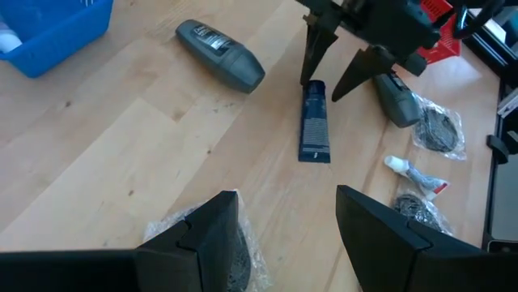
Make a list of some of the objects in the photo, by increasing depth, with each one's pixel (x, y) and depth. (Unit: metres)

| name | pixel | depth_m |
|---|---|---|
| blue plastic basket | [49, 32] | 0.205 |
| black item in plastic bag | [238, 280] | 0.254 |
| dark gray bottle | [234, 65] | 0.281 |
| dark blue tube | [314, 146] | 0.323 |
| white toothpaste tube | [430, 186] | 0.367 |
| dark gray bottle | [397, 101] | 0.375 |
| black item in plastic bag | [439, 129] | 0.436 |

